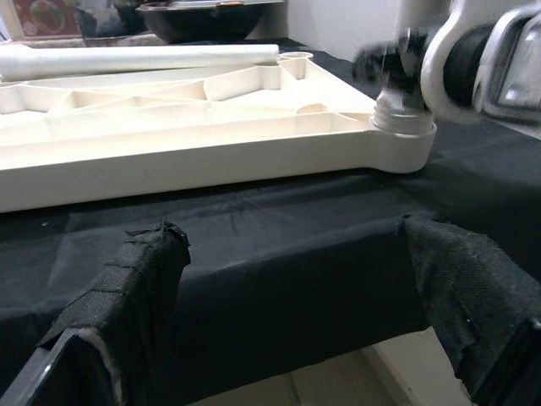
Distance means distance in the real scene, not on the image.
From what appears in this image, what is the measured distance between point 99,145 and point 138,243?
0.733ft

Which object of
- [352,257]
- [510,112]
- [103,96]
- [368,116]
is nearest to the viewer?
[510,112]

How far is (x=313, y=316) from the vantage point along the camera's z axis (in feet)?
0.747

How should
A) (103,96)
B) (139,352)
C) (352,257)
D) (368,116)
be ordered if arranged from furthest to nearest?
(103,96) > (368,116) > (352,257) > (139,352)

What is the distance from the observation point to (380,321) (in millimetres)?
246

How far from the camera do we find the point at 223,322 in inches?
8.14

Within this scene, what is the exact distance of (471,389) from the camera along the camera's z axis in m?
0.069

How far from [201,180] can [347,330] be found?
0.154m

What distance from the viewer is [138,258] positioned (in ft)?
0.247

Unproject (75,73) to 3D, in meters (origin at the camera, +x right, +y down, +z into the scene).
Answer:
(-0.263, -0.174, 0.449)

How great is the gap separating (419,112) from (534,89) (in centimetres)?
9.3

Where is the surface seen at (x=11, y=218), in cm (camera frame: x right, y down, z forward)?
(-19.0, 1.1, 24.6)

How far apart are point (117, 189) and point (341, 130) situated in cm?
18.6

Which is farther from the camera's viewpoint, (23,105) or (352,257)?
(23,105)

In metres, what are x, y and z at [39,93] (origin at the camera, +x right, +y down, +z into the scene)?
(-0.279, -0.132, 0.402)

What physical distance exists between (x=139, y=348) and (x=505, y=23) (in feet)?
0.666

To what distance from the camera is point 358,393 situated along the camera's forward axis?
2.612 feet

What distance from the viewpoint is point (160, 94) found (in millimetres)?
392

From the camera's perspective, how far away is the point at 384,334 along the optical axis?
252 mm

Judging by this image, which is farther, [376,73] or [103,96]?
[103,96]

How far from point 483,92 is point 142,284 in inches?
7.31

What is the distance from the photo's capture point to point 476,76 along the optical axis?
0.587 feet

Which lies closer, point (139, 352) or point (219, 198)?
point (139, 352)
